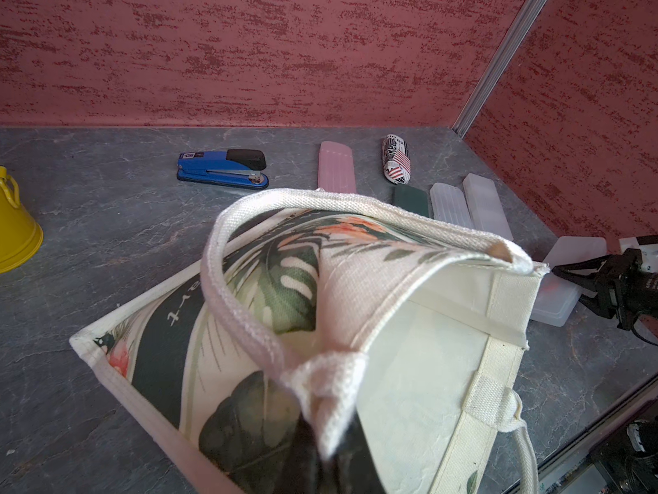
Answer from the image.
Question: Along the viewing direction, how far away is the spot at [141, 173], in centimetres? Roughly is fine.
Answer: 47 cm.

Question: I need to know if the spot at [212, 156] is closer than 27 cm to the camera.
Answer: No.

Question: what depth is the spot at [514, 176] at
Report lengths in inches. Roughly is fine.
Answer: 32 in.

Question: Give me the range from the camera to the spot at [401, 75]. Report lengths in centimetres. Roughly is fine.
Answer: 70 cm.

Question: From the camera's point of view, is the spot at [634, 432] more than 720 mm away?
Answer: No.

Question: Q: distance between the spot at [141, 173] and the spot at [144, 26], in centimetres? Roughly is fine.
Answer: 23 cm.

